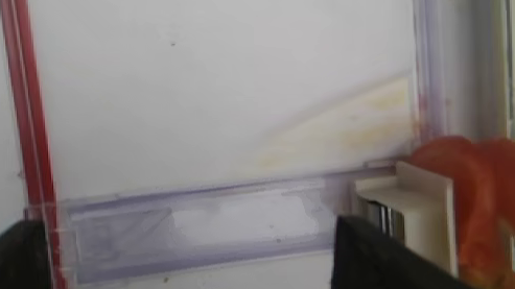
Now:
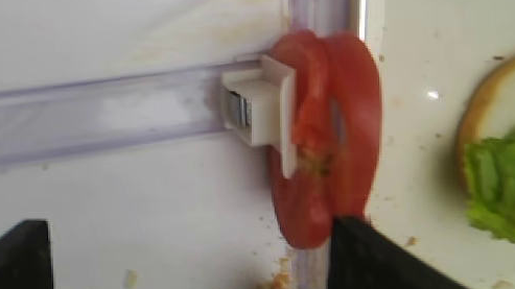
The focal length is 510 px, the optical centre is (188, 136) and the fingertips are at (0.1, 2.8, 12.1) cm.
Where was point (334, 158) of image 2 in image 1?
[505, 281]
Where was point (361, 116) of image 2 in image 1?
out of view
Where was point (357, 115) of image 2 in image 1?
out of view
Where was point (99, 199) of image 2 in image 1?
out of view
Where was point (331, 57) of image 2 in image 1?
[496, 167]
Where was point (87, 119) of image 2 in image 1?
[210, 228]
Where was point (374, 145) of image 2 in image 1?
out of view
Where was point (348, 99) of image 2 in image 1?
out of view
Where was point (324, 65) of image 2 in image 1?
[490, 175]
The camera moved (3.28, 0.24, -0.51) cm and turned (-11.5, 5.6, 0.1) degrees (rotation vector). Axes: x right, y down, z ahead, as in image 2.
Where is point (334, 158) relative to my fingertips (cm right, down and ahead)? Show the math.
In image 1: (505, 281)
Lens distortion: small
Corrected for the turn = (505, 281) rotated by (11.5, -5.6, -0.1) degrees = (431, 170)
Disparity in x = 431 − 334 = 97 px
Pixels from centre = 431 − 188 = 243 px
Depth = (focal length × move right − pixels from centre × move ahead) ÷ disparity = (510 × 3.28 − 243 × (-0.51)) ÷ 97 = (1672.8 − (-123.93)) ÷ 97 = 1796.73 ÷ 97 = 18.5 cm
Right of the camera = (x − centre x) × depth ÷ focal length = (334 − 188) × 18.5 ÷ 510 = 5.3 cm
Down from the camera = (y − centre y) × depth ÷ focal length = (158 − 136) × 18.5 ÷ 510 = 0.8 cm
Offset = (right, down, depth) − fingertips = (5.3, 0.8, 18.5) − (0.1, 2.8, 12.1) = (5.2, -2.0, 6.4) cm
Would closing now pinch that exact spot? no
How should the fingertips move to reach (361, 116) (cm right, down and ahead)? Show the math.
In image 1: out of view, so can't triangulate
Estimated depth ≈ 17.5 cm
Right of the camera = (x − centre x) × depth ÷ focal length = (361 − 188) × 17.5 ÷ 510 = 5.9 cm
Down from the camera = (y − centre y) × depth ÷ focal length = (116 − 136) × 17.5 ÷ 510 = -0.7 cm
Offset = (right, down, depth) − fingertips = (5.9, -0.7, 17.5) − (0.1, 2.8, 12.1) = (5.8, -3.5, 5.4) cm
Would closing now pinch that exact spot? no
